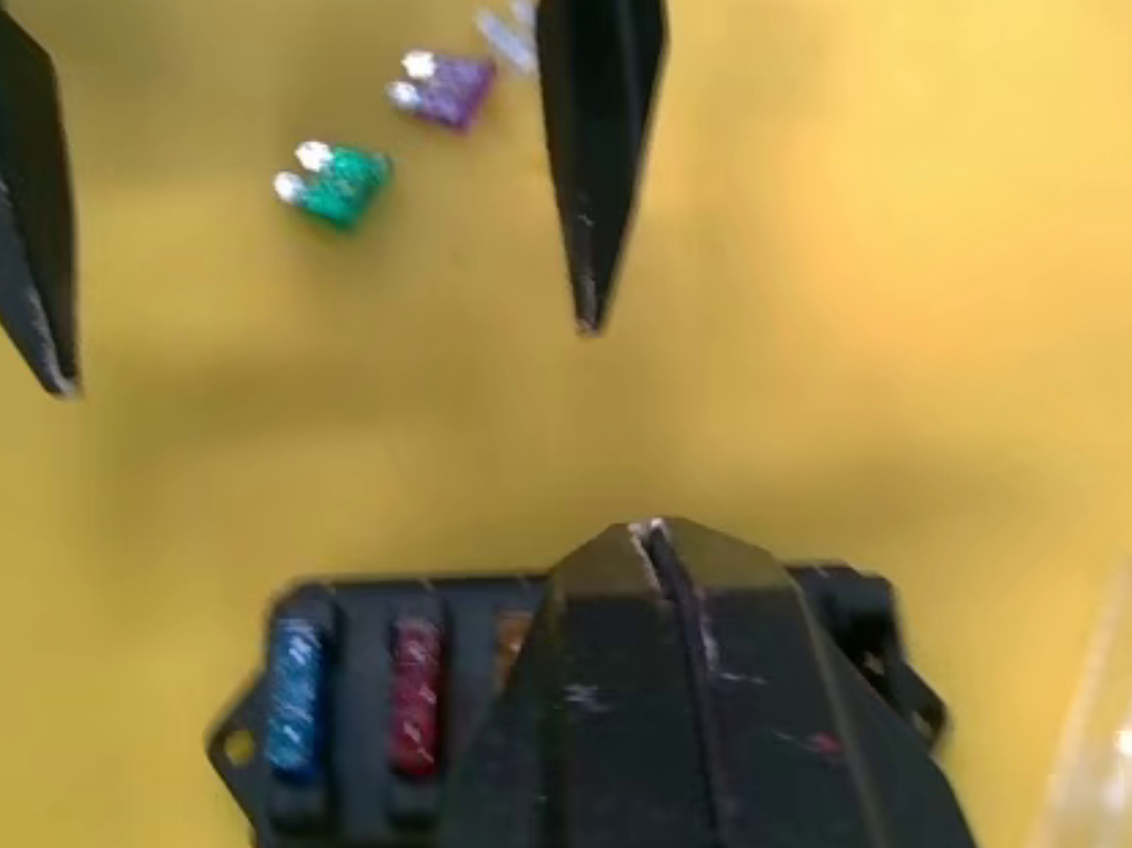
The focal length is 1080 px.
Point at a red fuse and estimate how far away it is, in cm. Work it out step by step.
Position in the image: (418, 653)
Edges: (414, 778), (418, 620)
Size in the image = √((418 − 414)² + (778 − 620)²) = 158 px
True size ≈ 2.1 cm
Depth = focal length × true size / size in the image = 1080 × 2.1 / 158 = 14.4 cm
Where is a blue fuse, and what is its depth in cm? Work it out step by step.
Position in the image: (295, 658)
Edges: (291, 781), (300, 620)
Size in the image = √((300 − 291)² + (781 − 620)²) = 161 px
True size ≈ 2.1 cm
Depth = focal length × true size / size in the image = 1080 × 2.1 / 161 = 14.1 cm
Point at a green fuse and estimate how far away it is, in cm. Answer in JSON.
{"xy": [339, 184], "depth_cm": 20.6}
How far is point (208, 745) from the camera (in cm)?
15.7
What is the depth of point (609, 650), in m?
0.070
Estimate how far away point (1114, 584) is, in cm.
18.1
